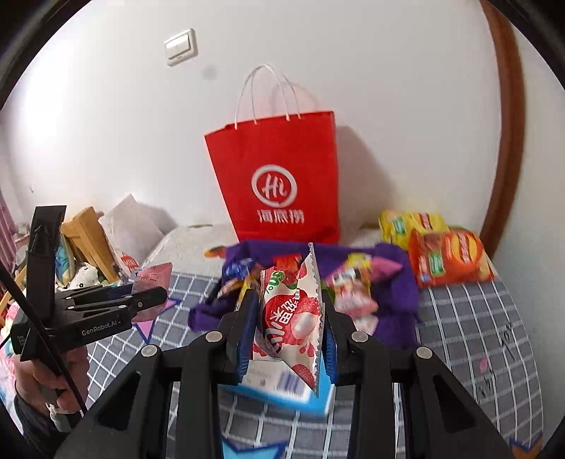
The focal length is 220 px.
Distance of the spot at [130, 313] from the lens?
5.4 inches.
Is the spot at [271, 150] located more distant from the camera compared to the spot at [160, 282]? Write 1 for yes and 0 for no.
1
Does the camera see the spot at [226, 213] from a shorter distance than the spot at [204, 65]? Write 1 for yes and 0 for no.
0
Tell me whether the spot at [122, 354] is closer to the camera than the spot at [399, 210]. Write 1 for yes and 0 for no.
1
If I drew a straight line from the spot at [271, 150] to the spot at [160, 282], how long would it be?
10.3 inches.
